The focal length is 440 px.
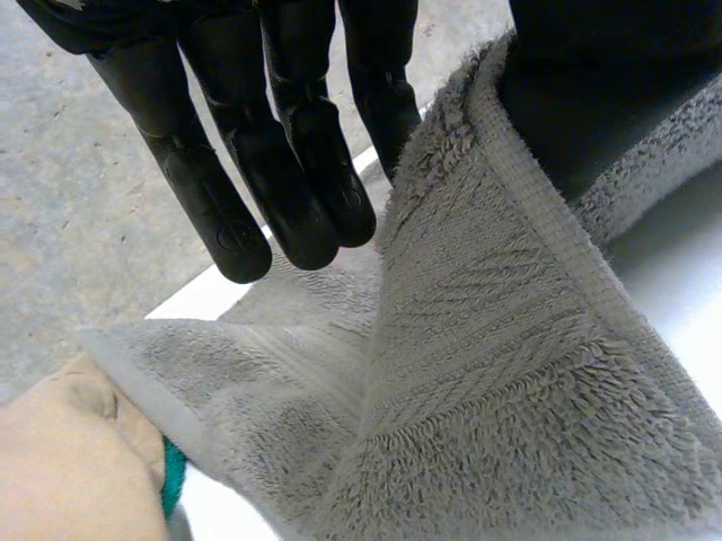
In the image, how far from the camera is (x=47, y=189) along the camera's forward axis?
1.733 ft

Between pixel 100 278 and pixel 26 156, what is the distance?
164mm

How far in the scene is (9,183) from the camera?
20.03 inches

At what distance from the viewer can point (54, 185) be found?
0.53 m

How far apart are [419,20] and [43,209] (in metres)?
0.66

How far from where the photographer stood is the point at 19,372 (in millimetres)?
537

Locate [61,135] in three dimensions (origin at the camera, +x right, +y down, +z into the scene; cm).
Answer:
(-36.2, -16.7, 52.9)

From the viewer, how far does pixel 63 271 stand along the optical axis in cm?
54.7

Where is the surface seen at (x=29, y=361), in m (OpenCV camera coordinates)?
(-0.409, 0.107, 0.540)

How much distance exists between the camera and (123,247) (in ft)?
1.89

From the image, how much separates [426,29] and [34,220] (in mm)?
684

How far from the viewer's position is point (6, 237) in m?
0.51

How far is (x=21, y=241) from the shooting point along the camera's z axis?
0.52 meters

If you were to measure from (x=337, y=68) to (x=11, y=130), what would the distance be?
445 mm

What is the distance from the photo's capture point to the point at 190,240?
619 mm

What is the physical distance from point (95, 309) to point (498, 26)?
87.0cm

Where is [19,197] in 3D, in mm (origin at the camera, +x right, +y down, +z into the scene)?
(-402, -90, 515)
